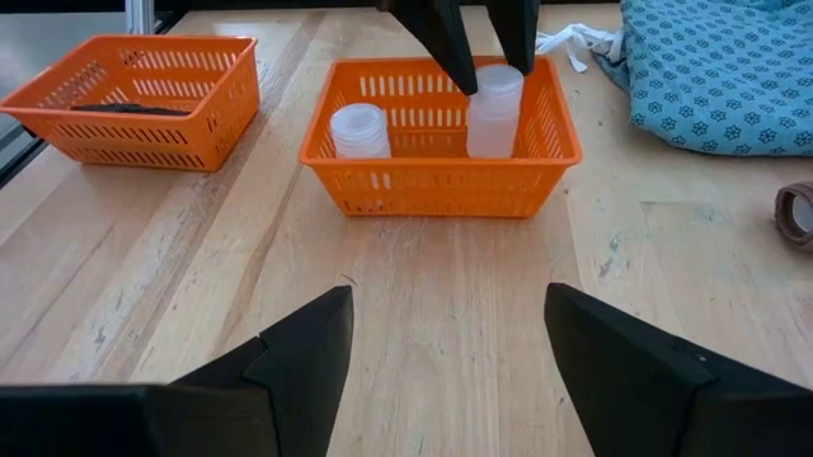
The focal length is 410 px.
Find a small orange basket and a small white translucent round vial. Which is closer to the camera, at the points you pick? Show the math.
Small orange basket: at (182, 74), depth ≈ 35.3 cm
Small white translucent round vial: at (360, 119), depth ≈ 23.3 cm
Comparison: 23.3 < 35.3
Closer to the camera: small white translucent round vial
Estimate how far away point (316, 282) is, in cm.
23.8
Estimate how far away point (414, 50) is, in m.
0.410
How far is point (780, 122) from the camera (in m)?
0.264
